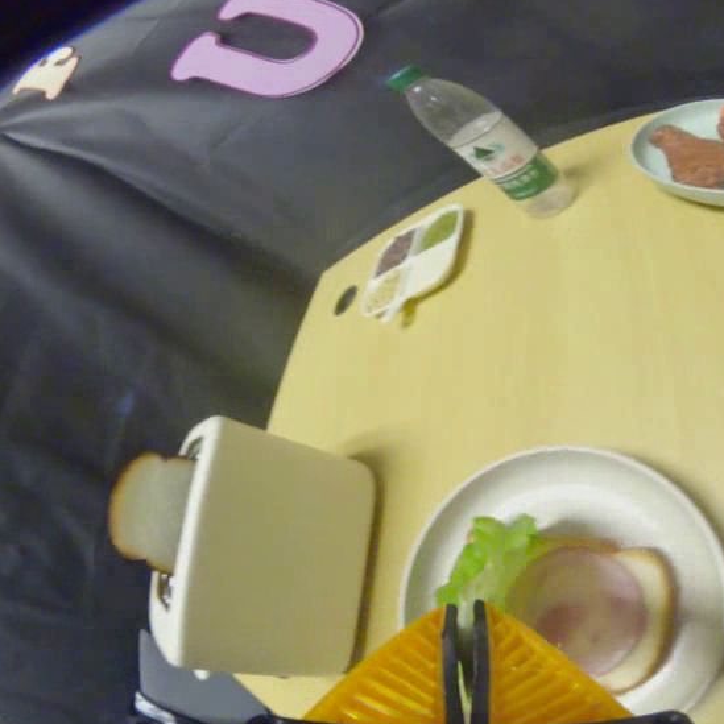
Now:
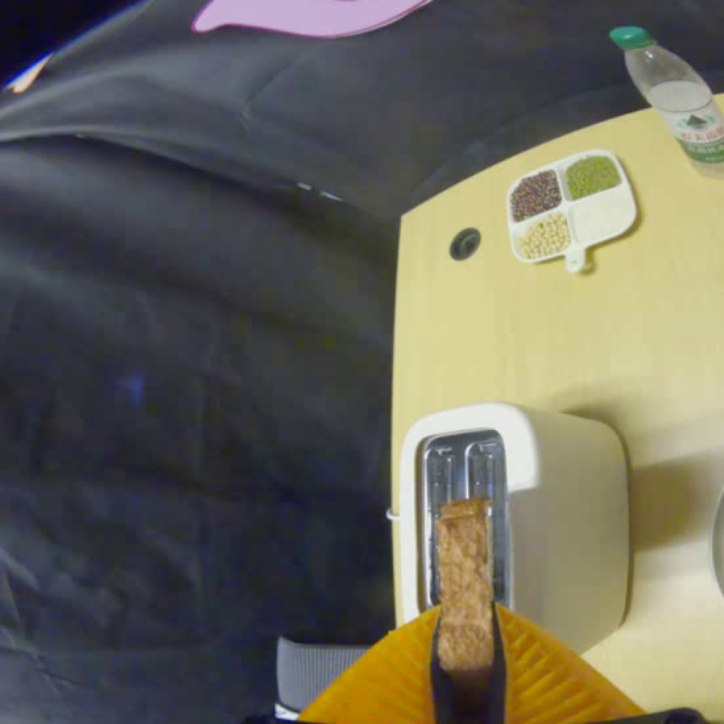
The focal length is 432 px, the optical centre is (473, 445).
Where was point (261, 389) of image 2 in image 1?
[175, 412]
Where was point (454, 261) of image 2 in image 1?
[334, 316]
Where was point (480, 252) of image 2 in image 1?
[351, 307]
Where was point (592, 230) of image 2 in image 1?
[415, 282]
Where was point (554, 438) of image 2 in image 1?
[240, 453]
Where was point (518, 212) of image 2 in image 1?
[379, 270]
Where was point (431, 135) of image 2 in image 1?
[354, 198]
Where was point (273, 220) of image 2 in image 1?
[218, 265]
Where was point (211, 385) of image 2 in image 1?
[136, 400]
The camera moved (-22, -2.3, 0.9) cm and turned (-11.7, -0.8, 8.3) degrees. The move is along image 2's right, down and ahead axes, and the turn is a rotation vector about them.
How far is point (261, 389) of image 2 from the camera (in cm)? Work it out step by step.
In image 1: (175, 412)
Lens distortion: too large to triangulate
Depth by eye ≈ 67.1 cm
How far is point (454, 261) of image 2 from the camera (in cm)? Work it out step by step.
In image 1: (334, 316)
Lens distortion: too large to triangulate
Depth by eye ≈ 55.8 cm
